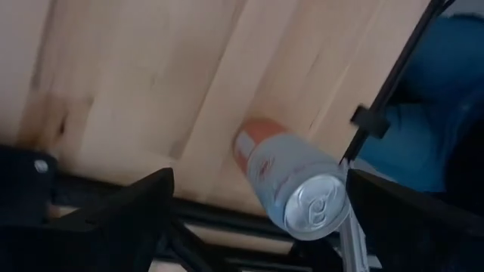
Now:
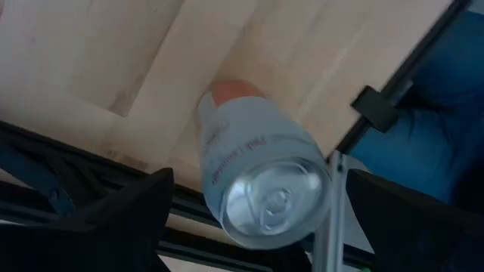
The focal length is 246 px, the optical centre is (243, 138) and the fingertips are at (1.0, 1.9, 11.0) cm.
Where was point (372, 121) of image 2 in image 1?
[369, 130]
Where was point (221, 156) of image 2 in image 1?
[278, 181]
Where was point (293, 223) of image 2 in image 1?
[329, 219]
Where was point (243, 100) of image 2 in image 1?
[275, 138]
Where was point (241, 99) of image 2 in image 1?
[273, 138]
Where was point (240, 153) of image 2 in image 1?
[290, 177]
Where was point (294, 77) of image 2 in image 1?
[304, 106]
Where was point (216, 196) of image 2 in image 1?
[279, 210]
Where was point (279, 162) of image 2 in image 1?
[315, 179]
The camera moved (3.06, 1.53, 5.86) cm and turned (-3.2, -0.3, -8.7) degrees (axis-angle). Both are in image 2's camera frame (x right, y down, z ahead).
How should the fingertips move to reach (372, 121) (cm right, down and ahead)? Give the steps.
In image 1: (369, 130)
Lens distortion: small
Without the rotation = (369, 130) rotated by (3.2, 0.3, 8.7) degrees = (372, 136)
Disparity in y = 136 - 121 = 15 px
Pixels from centre = 136 - 138 = -2 px
Depth = (focal length · move down - pixels from centre · move ahead) / disparity = (246 · 1.53 - (-2) · 5.86) / 15 = (376.38 - (-11.72)) / 15 = 388.1 / 15 = 25.9 cm
Right of the camera = (x - centre x) · depth / focal length = (372 - 243) · 25.9 / 246 = 13.6 cm
Down from the camera = (y - centre y) · depth / focal length = (121 - 138) · 25.9 / 246 = -1.8 cm
Offset = (right, down, depth) - fingertips = (13.6, -1.8, 25.9) - (1.0, 1.9, 11.0) = (12.6, -3.7, 14.9) cm
Between the fingers? no
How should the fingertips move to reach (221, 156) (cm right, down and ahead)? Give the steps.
In image 1: (278, 181)
Lens distortion: small
Without the rotation = (278, 181) rotated by (3.2, 0.3, 8.7) degrees = (273, 172)
Disparity in x = 273 - 221 = 52 px
Pixels from centre = 273 - 243 = 30 px
Depth = (focal length · move right - pixels from centre · move ahead) / disparity = (246 · 3.06 - 30 · 5.86) / 52 = (752.76 - 175.8) / 52 = 576.96 / 52 = 11.1 cm
Right of the camera = (x - centre x) · depth / focal length = (221 - 243) · 11.1 / 246 = -1.0 cm
Down from the camera = (y - centre y) · depth / focal length = (156 - 138) · 11.1 / 246 = 0.8 cm
Offset = (right, down, depth) - fingertips = (-1.0, 0.8, 11.1) - (1.0, 1.9, 11.0) = (-2.0, -1.1, 0.1) cm
Between the fingers? maybe
